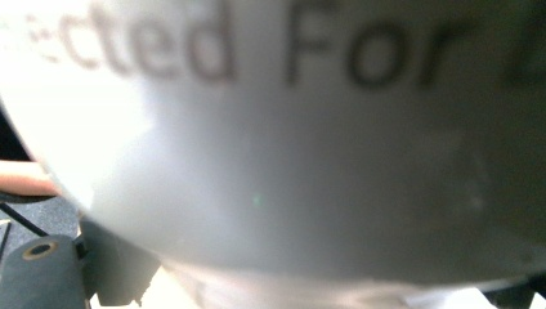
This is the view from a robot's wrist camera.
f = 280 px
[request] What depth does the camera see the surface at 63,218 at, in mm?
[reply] 1305
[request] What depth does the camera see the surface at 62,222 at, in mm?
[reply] 1289
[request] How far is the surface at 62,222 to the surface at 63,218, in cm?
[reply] 2.2
